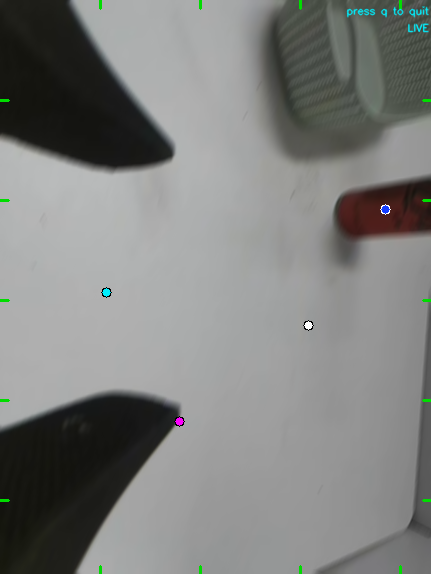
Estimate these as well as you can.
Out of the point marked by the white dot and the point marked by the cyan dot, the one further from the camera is the point marked by the white dot.
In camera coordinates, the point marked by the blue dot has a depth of 486 mm.
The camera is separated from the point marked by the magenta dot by 383 mm.
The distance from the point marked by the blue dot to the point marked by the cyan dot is 315 mm.
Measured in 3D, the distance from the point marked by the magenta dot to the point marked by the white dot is 189 mm.
